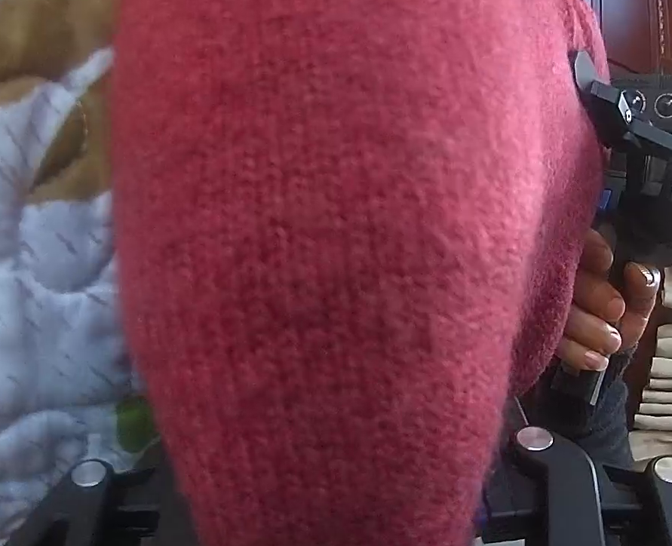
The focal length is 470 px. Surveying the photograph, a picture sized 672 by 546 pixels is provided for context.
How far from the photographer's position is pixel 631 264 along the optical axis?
223mm

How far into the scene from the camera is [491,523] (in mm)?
63

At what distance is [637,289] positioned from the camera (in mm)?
223

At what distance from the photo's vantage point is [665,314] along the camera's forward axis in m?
0.759

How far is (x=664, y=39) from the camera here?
2.432ft

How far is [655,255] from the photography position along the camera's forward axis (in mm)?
220

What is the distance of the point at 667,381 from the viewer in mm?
732

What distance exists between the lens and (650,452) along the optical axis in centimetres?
74.6

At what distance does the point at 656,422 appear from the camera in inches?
28.98
